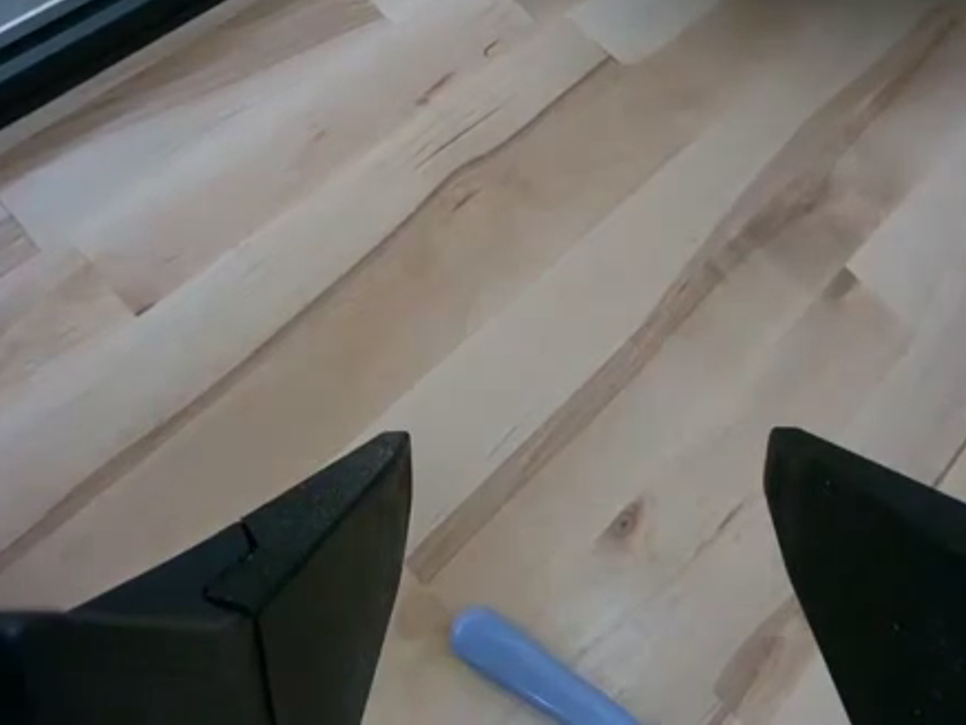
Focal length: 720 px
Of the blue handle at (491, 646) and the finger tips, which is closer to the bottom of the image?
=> the blue handle at (491, 646)
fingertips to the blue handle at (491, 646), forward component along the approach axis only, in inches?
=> around 3.7 in
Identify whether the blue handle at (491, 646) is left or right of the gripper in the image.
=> left
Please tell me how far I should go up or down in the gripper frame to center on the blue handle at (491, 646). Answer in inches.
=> 5.0 in down
